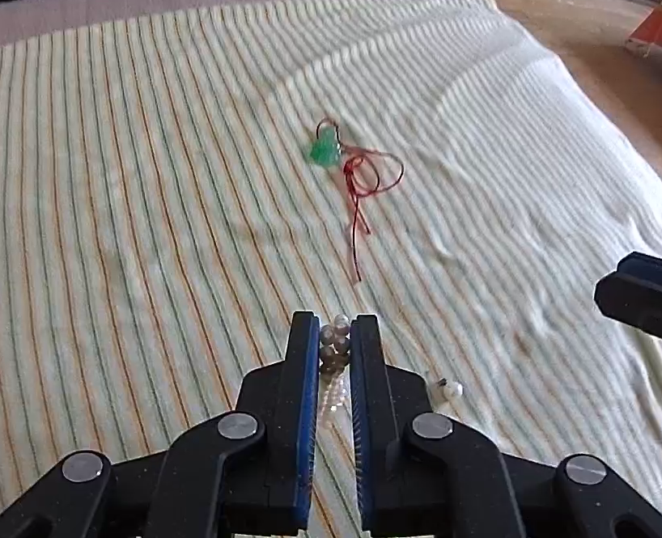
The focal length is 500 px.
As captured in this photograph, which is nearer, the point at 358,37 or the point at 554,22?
the point at 358,37

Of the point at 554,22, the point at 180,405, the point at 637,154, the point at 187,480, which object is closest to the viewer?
the point at 187,480

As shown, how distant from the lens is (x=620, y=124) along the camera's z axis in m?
1.07

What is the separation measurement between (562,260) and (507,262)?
44 millimetres

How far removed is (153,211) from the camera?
237 millimetres

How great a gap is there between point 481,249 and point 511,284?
0.03 meters

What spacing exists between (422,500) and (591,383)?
0.22 m

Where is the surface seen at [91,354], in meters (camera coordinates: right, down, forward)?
(-0.100, 0.039, 0.192)

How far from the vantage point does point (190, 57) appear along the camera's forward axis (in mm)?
306

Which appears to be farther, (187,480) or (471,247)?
(471,247)

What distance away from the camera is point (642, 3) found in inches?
73.46

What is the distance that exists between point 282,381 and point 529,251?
0.755 feet

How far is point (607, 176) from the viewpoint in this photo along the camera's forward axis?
34.9 cm

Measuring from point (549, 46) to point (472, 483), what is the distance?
4.739ft

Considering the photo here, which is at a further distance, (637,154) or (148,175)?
(637,154)

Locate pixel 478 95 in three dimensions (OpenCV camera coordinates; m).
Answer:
(0.116, -0.132, 0.360)

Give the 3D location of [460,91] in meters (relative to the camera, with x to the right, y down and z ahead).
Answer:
(0.099, -0.134, 0.354)

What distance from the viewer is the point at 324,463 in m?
0.19

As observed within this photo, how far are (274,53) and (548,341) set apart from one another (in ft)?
0.85

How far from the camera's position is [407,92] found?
0.34 m

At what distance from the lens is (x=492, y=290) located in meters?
0.26

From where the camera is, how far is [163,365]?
20.0 cm

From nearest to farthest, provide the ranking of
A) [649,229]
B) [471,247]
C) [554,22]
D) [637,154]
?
[471,247] < [649,229] < [637,154] < [554,22]
